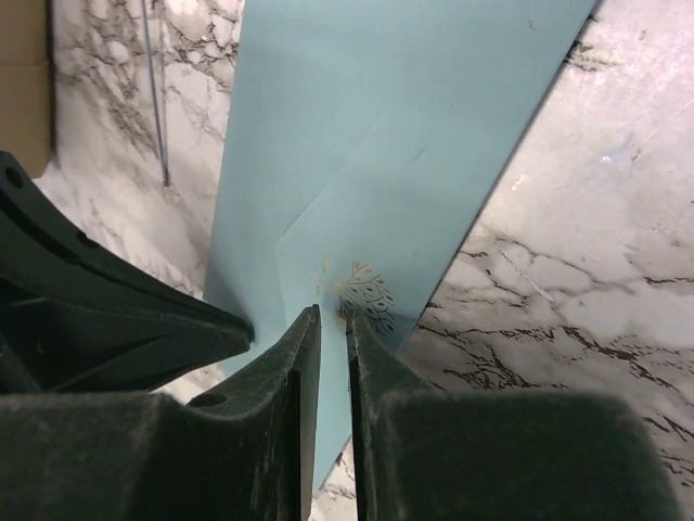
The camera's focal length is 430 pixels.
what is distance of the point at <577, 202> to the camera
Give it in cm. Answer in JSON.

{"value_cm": 9.7}

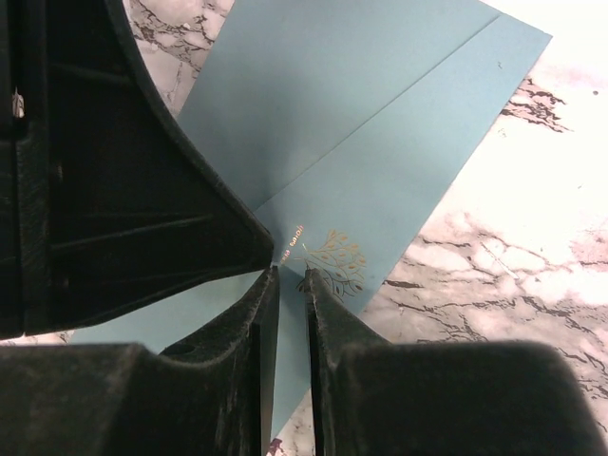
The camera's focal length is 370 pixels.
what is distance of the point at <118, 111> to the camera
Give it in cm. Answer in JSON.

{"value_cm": 8.6}

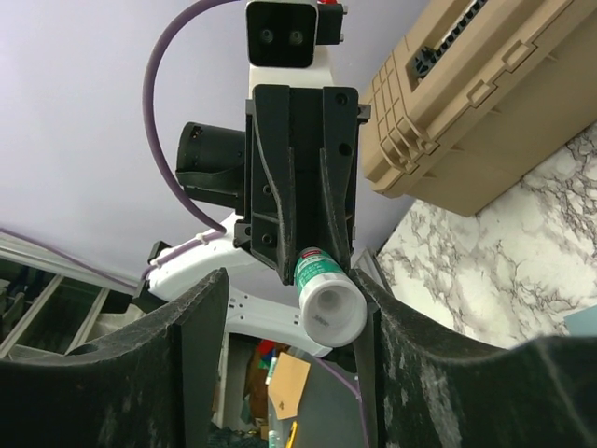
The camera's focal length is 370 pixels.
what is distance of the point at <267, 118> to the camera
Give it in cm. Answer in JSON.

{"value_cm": 20.7}

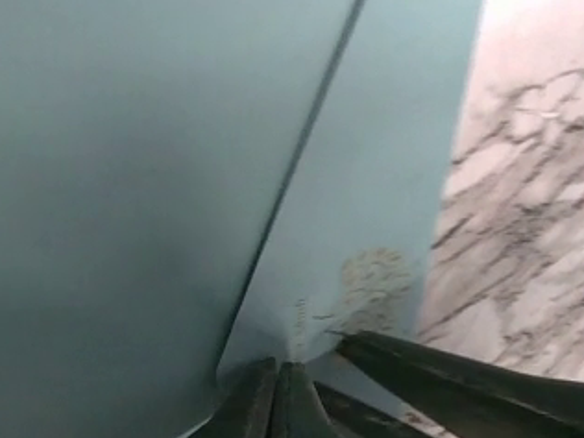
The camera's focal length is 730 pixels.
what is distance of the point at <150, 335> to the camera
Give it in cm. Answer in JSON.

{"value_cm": 12.9}

